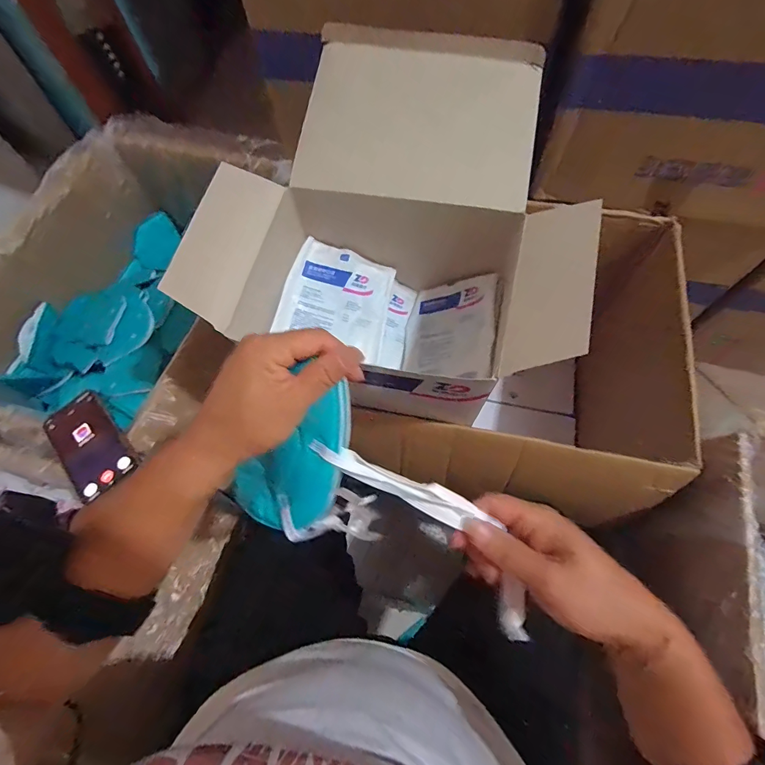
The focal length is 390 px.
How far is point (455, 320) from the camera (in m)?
0.496
